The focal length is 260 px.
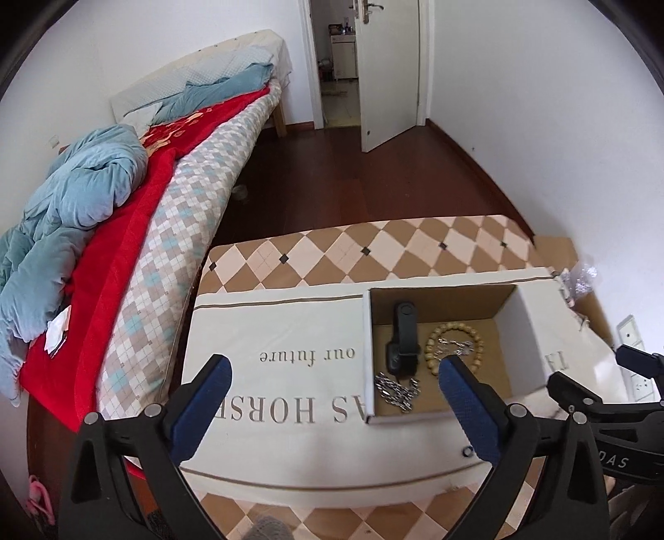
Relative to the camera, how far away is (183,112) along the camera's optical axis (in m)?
1.150

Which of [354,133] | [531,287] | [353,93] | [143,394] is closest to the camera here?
[143,394]

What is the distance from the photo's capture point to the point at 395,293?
0.246m

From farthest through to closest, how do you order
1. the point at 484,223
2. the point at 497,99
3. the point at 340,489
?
1. the point at 497,99
2. the point at 484,223
3. the point at 340,489

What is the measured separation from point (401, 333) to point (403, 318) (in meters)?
0.016

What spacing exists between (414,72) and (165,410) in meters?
2.170

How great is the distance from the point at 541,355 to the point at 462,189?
1279mm

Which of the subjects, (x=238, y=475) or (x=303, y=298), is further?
(x=303, y=298)

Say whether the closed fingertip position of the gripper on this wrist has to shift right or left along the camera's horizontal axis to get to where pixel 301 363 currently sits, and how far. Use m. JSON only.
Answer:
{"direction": "left", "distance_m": 0.036}

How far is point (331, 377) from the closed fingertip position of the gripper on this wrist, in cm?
14.9

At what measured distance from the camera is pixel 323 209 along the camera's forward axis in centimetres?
114.5

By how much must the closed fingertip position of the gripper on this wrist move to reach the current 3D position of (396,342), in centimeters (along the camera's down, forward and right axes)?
(2.5, 11.2, 6.3)

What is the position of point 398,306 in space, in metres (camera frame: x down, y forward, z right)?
(0.025, 0.247, 0.064)

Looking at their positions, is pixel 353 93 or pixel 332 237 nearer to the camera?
pixel 332 237

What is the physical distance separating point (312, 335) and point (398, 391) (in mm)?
118

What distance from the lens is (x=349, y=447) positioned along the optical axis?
215 mm

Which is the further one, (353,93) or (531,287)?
(353,93)

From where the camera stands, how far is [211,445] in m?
0.216

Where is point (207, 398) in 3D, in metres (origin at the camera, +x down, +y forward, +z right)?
(0.045, 0.081, -0.048)

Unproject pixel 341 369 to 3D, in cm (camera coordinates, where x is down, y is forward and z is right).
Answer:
(9.7, 26.7, 0.8)

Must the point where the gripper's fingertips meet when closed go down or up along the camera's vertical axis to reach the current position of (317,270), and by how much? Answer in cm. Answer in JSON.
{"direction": "up", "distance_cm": 5.1}

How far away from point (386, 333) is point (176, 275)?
357mm

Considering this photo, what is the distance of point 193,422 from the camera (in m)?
0.068

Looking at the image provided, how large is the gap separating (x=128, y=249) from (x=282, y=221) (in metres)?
0.810

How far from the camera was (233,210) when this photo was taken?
4.007 ft

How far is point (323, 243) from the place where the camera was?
382mm

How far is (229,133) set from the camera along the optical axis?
2.422ft
